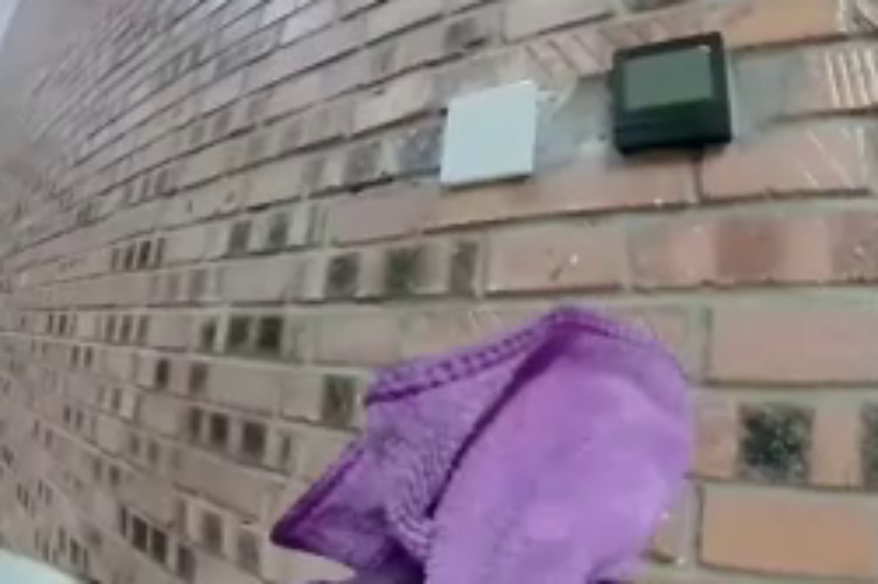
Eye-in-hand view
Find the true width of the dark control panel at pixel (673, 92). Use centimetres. 8.8 cm
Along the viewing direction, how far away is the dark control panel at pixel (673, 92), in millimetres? 364 mm
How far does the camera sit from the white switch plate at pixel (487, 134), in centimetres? 45.3 cm
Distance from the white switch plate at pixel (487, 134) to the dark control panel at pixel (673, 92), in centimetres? 16.3 cm
